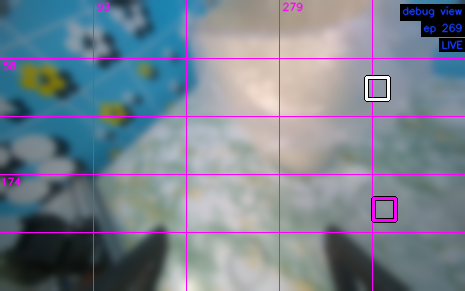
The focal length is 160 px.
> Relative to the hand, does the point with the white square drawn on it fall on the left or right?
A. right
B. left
A. right
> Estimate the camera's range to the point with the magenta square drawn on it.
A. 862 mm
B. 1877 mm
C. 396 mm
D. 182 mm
D. 182 mm
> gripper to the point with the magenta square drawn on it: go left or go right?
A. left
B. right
B. right
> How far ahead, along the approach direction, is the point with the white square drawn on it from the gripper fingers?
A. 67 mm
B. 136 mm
A. 67 mm
